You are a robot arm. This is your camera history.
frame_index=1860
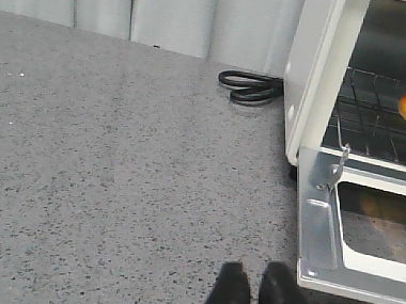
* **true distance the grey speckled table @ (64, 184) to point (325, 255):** 20.5 cm.
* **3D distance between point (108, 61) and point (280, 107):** 21.0 cm.
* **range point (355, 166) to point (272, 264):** 35.1 cm.
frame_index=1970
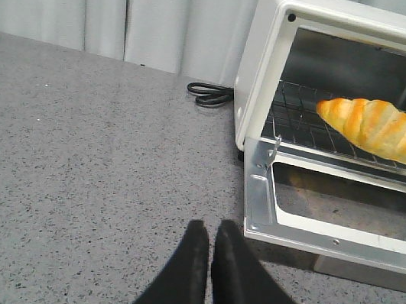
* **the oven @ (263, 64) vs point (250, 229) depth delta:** 8.1 cm.
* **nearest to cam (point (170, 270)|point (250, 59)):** Point (170, 270).
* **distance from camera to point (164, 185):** 40.9 cm.
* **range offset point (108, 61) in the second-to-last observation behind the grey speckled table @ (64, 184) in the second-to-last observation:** 22.0 cm.
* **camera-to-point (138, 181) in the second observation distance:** 40.4 cm.
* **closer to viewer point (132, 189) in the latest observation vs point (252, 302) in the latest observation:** Point (252, 302) in the latest observation.
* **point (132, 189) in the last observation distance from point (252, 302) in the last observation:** 32.8 cm.
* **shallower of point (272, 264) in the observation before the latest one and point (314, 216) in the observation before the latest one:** Point (272, 264) in the observation before the latest one.
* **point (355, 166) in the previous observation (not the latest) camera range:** 43.9 cm.
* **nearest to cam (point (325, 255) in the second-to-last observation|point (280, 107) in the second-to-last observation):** Point (325, 255) in the second-to-last observation.
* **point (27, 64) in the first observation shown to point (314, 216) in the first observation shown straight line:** 36.8 cm.
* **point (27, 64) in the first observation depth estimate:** 58.6 cm.
